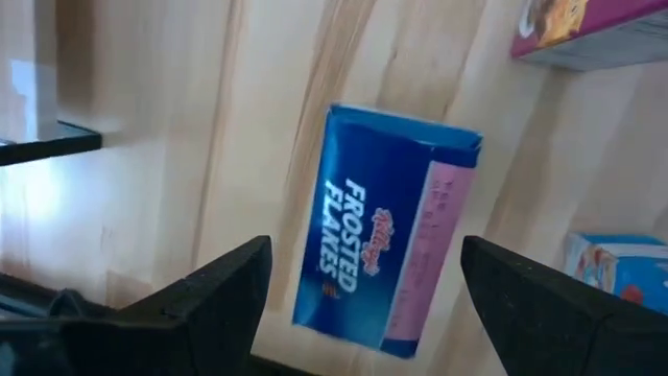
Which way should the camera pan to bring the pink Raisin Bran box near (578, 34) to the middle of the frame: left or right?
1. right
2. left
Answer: 1
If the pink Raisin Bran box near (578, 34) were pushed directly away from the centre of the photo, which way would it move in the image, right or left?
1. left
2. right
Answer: 2
